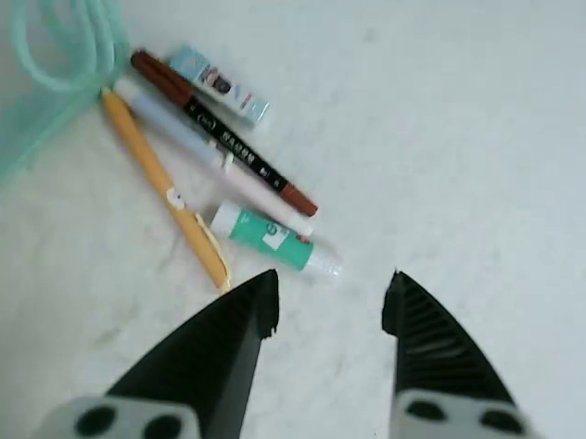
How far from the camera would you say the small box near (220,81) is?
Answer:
25.7 cm
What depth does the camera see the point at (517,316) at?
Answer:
29.1 cm
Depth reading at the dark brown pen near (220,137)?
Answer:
25.6 cm
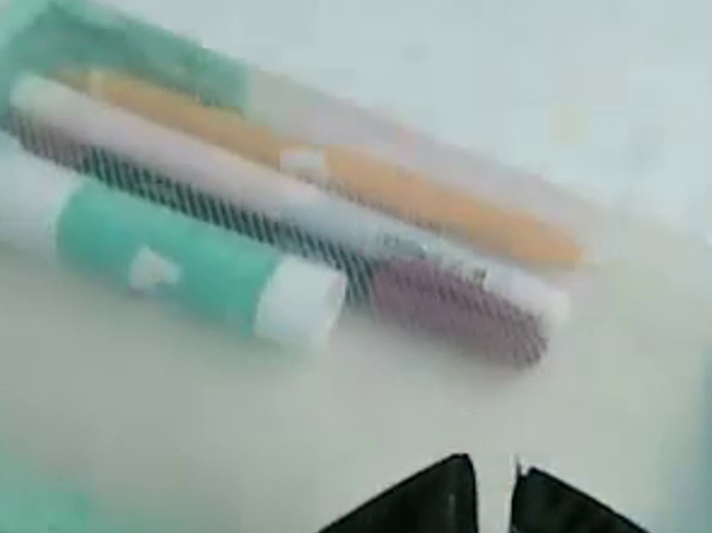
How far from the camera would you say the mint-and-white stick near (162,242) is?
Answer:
23.6 cm
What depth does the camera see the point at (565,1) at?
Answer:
32.1 cm
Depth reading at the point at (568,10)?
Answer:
31.8 cm
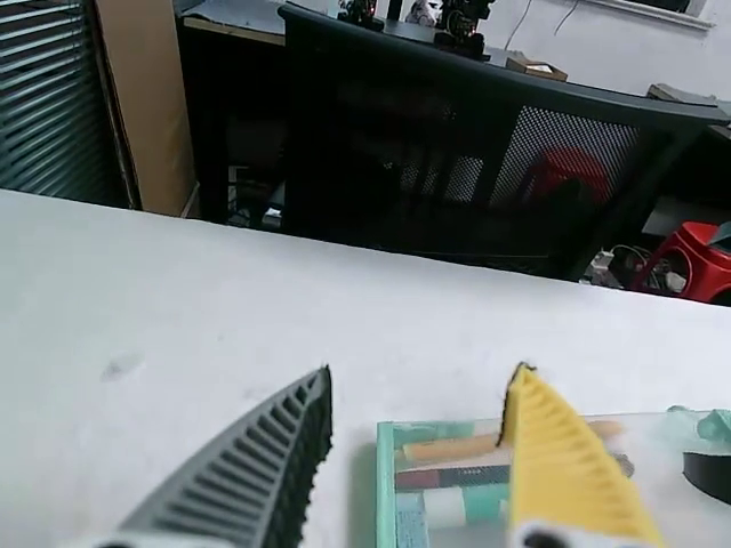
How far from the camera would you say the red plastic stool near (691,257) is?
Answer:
157.1 cm
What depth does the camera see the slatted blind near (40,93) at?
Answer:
76.3 cm
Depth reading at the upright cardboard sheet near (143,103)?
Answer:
102.4 cm
